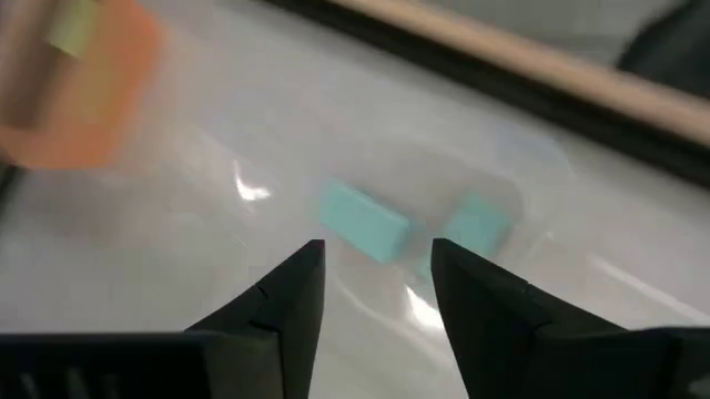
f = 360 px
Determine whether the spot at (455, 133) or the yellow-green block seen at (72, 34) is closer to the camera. spot at (455, 133)
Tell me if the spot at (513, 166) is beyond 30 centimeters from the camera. No
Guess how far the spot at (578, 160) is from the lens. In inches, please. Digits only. 8.8
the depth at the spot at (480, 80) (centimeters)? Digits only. 24.1
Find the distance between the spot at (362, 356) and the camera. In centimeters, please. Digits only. 26.4
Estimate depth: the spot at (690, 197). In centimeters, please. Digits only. 20.1
